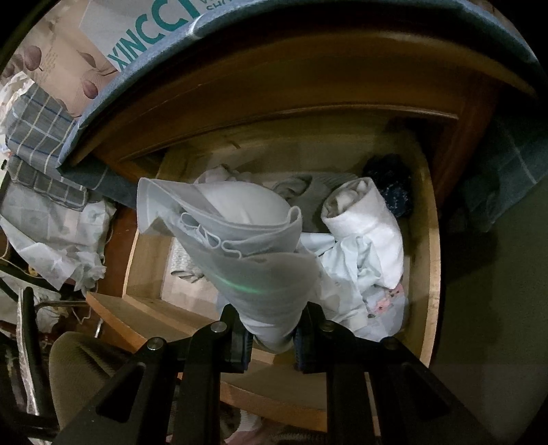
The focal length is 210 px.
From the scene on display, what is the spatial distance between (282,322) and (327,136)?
0.30m

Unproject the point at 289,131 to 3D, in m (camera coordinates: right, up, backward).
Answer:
(0.034, 0.161, -0.308)

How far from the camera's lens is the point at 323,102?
0.13 m

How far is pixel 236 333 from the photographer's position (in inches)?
3.07

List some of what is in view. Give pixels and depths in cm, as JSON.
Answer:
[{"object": "wooden drawer", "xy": [428, 240], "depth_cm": 14.6}]

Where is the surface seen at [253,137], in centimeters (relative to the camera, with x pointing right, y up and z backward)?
(-2.6, 16.1, -33.2)

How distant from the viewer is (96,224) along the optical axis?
0.80 meters

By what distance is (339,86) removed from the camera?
0.11 m

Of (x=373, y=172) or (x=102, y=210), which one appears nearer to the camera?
(x=373, y=172)

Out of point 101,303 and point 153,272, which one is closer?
point 101,303

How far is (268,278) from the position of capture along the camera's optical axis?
0.214 ft

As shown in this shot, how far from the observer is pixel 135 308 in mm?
221

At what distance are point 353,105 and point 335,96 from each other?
0.02 metres

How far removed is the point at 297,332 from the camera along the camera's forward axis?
3.17 inches

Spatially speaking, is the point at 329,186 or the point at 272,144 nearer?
the point at 329,186

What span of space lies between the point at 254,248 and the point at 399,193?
18.5cm

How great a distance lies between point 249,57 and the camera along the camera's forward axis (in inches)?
3.46

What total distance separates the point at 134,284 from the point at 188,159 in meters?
0.26
